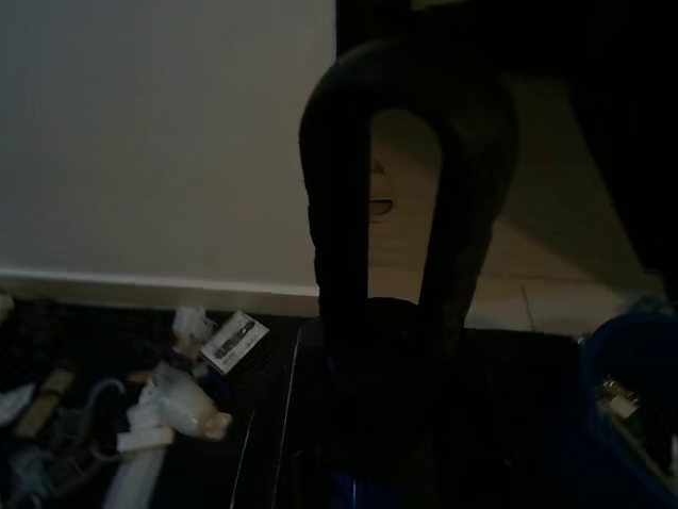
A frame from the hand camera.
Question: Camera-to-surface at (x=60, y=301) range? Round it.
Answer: It's about 89 cm away.

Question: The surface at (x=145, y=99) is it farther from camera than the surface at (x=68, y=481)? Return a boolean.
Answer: false

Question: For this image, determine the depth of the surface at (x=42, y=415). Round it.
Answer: 74 cm, roughly.

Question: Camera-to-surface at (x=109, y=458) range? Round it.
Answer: Its depth is about 69 cm.

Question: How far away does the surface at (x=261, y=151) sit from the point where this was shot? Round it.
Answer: Roughly 59 cm from the viewpoint.

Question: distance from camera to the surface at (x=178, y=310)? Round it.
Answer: The surface at (x=178, y=310) sits about 89 cm away.

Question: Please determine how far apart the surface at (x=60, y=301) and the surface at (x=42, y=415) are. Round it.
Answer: Close to 24 cm.

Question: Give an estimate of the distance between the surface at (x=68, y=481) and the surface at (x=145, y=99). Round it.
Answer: Roughly 59 cm.

